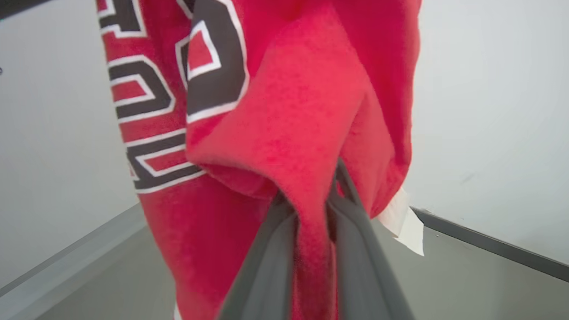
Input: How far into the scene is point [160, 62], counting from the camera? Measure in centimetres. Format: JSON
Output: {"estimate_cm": 12.3}
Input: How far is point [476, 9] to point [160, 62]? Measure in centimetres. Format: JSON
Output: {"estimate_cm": 60.1}
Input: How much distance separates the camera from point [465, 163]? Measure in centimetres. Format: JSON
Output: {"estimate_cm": 60.8}
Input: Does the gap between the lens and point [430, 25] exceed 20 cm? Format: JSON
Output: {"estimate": true}
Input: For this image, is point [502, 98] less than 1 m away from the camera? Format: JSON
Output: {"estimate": true}
